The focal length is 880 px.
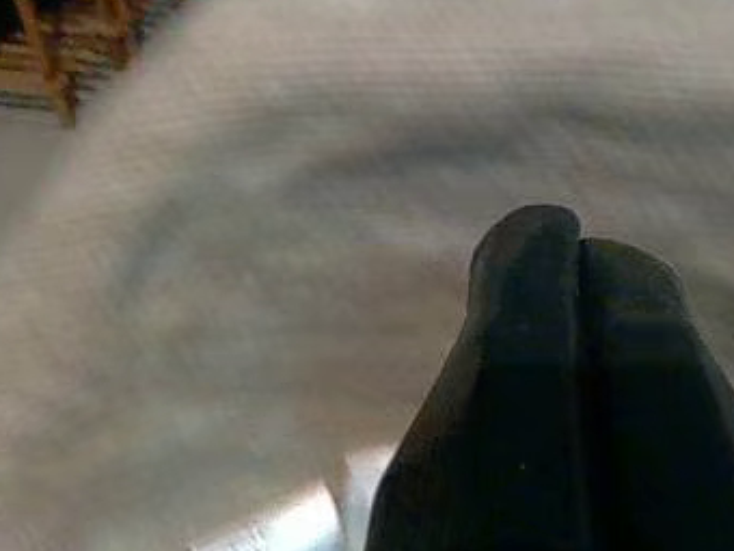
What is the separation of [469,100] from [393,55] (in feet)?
0.041

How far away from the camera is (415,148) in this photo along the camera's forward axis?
0.125 meters

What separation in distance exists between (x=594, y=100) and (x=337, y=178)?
0.128ft

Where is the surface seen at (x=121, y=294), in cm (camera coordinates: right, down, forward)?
(-3.5, 0.3, 13.5)

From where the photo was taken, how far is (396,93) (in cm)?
12.1

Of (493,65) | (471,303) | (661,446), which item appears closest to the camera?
(661,446)

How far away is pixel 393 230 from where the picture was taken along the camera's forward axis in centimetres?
13.5

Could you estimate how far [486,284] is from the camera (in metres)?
0.092

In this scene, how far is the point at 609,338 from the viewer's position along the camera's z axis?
73 mm

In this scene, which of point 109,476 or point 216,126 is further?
point 109,476

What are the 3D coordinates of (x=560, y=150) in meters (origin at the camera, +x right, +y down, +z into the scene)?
(0.028, -0.018, 0.122)

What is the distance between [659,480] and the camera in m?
0.060

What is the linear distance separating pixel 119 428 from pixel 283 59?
2.58 inches

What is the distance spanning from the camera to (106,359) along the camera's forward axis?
139 millimetres

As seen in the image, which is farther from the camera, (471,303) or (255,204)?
(255,204)

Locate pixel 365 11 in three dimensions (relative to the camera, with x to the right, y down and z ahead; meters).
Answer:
(0.000, -0.039, 0.128)

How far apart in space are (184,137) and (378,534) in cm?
7.3

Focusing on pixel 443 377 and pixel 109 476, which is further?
pixel 109 476

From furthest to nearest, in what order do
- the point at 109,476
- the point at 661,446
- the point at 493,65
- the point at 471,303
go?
1. the point at 109,476
2. the point at 493,65
3. the point at 471,303
4. the point at 661,446

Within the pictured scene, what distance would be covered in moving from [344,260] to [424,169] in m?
0.021

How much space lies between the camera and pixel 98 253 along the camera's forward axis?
0.131 metres

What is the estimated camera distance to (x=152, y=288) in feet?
0.446
